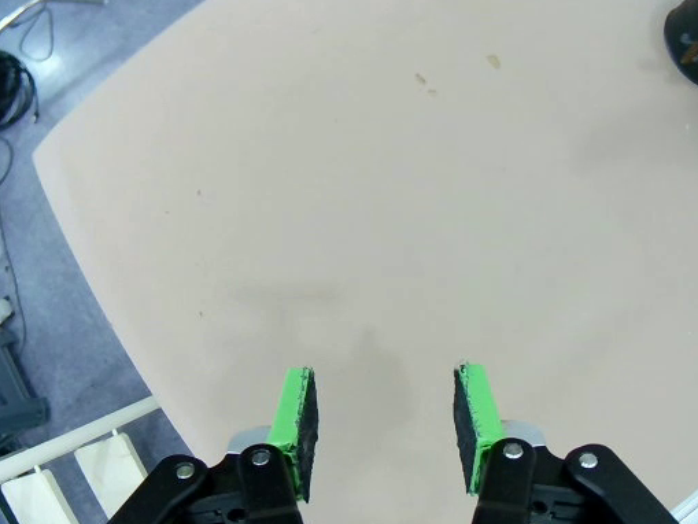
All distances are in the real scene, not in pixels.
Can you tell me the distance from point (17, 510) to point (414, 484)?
112.8 centimetres

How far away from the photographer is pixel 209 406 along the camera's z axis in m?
0.38

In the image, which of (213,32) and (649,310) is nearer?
(649,310)

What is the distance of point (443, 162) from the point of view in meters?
0.35

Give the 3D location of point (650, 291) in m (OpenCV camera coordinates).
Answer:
(0.232, 0.023, 0.334)

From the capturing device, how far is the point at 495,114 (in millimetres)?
348

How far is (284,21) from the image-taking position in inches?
14.39

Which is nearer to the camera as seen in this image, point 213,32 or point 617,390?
point 617,390

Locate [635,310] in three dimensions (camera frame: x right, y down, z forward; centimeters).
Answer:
(21.9, 3.8, 33.6)

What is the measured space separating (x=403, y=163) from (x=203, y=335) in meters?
0.20

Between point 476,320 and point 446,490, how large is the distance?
0.14m

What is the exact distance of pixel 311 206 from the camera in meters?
0.36

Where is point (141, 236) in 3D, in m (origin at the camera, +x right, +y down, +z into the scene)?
(-0.168, -0.021, 0.380)

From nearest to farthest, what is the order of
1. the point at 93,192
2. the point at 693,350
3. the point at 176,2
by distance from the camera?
the point at 693,350
the point at 93,192
the point at 176,2

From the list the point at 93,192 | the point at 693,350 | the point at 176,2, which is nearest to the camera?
the point at 693,350

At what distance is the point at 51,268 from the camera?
1.33 meters

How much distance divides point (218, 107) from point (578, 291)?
1.018 ft

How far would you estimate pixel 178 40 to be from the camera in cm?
37.6

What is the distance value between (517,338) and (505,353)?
14 mm

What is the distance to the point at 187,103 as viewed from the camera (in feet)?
1.23

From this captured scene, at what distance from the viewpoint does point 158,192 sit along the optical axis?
1.241ft

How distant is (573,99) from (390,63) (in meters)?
0.14

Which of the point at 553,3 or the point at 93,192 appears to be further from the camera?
the point at 93,192
